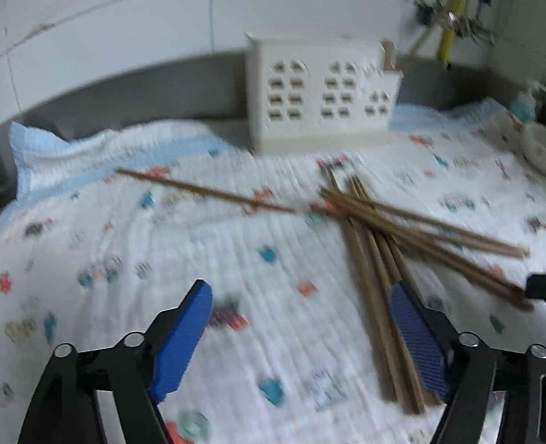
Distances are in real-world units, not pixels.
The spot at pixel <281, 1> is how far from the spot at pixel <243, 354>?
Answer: 42.0 centimetres
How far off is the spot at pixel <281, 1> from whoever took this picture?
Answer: 29.7 centimetres
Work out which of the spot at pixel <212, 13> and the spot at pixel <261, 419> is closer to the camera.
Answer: the spot at pixel <261, 419>
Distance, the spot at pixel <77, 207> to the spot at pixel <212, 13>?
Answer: 30.3 centimetres
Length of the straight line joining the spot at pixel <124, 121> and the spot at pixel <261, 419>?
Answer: 38.4 centimetres
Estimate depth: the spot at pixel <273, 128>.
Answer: 30.2 centimetres
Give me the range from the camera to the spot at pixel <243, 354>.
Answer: 16.3 centimetres
